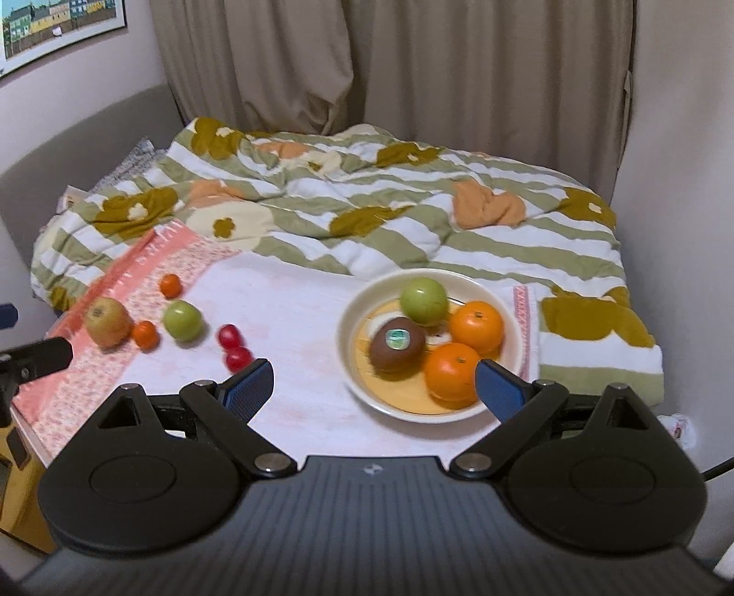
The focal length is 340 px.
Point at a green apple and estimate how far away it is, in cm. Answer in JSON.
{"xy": [424, 300], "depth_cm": 36.0}
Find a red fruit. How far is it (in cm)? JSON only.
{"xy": [238, 356], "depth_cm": 34.4}
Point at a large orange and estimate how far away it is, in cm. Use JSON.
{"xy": [449, 367], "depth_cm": 29.8}
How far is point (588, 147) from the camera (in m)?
1.124
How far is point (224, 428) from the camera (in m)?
0.067
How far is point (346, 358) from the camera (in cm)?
34.0
